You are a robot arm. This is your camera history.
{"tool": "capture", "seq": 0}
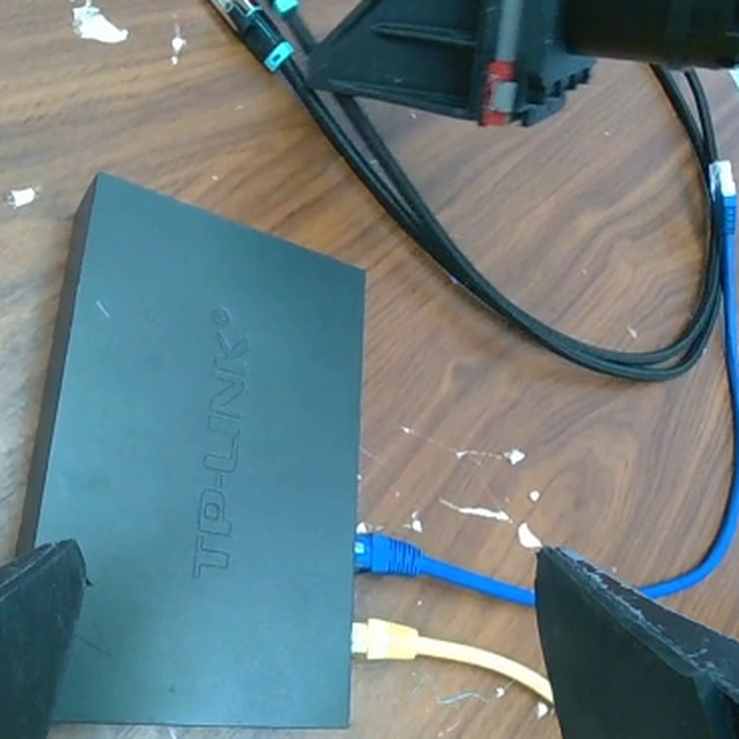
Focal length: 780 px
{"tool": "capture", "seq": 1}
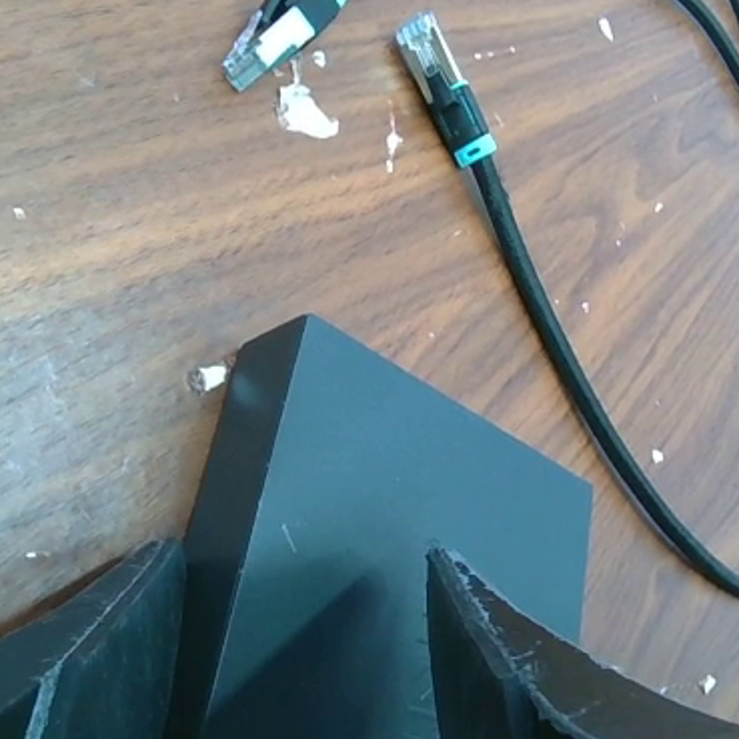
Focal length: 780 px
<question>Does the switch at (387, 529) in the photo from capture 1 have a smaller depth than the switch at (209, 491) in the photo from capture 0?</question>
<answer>yep</answer>
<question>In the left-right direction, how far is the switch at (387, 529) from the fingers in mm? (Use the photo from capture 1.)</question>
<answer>right by 16mm</answer>
